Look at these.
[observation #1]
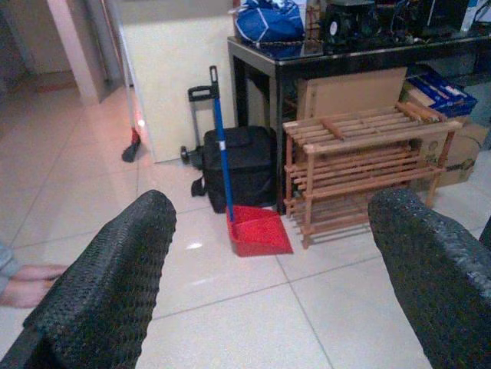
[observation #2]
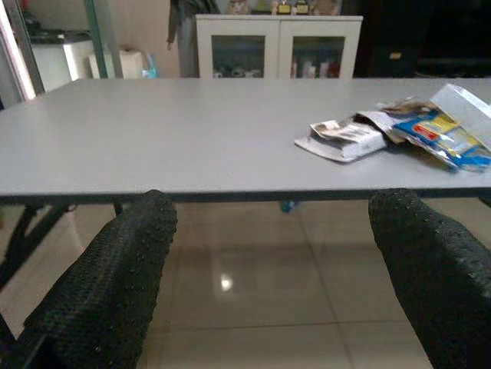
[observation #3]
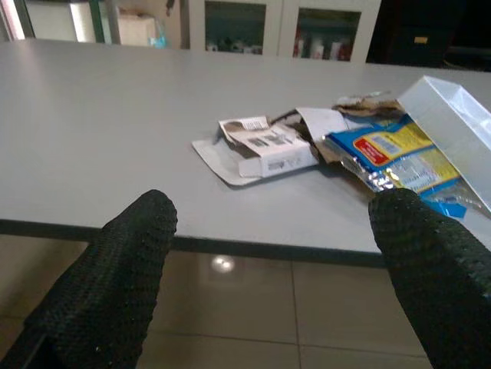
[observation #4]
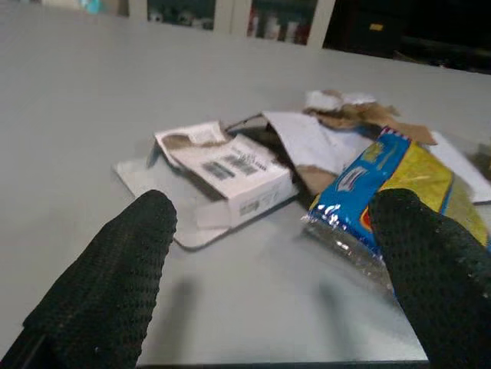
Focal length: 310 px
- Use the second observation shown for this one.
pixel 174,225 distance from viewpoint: 4 inches
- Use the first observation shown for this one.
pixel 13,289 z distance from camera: 40 inches
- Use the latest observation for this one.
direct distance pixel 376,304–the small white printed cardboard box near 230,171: 5 inches
